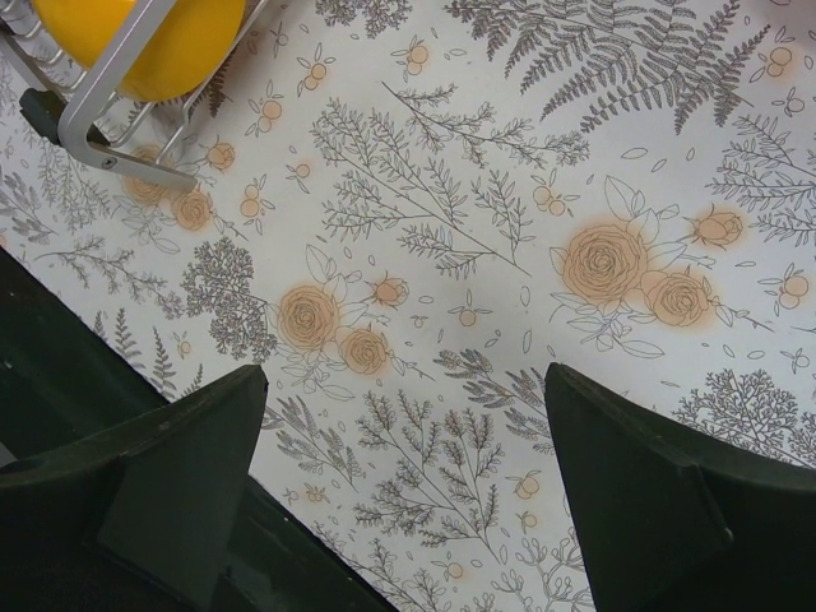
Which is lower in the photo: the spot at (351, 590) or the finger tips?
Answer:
The spot at (351, 590).
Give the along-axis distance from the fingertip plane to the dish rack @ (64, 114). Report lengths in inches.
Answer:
5.3in.
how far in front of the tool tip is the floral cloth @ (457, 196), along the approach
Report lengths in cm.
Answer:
14.6cm.
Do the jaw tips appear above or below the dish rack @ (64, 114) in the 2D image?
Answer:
Below.
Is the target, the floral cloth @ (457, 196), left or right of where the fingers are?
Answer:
Right.
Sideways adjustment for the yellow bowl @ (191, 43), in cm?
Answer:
Left by 10.4cm.
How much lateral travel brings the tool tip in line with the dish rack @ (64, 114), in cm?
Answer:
Left by 15.7cm.
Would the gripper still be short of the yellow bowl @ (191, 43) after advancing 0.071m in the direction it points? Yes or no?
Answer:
Yes.
